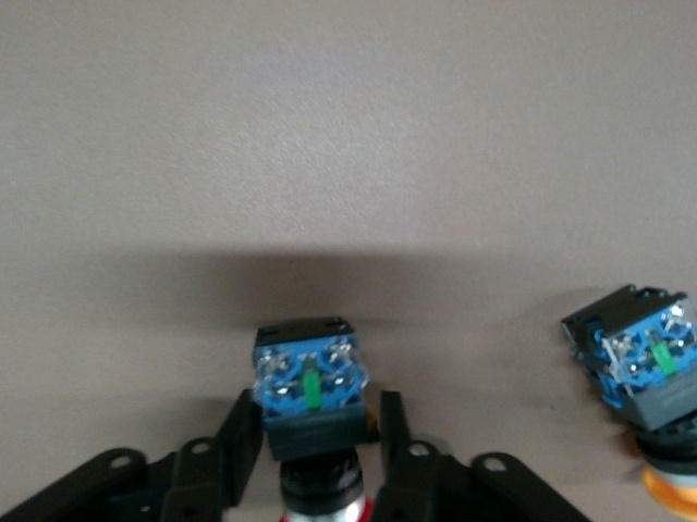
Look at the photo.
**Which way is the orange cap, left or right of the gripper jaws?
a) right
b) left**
a)

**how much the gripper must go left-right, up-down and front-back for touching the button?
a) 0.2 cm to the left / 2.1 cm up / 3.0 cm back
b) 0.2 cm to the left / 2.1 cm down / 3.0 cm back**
a)

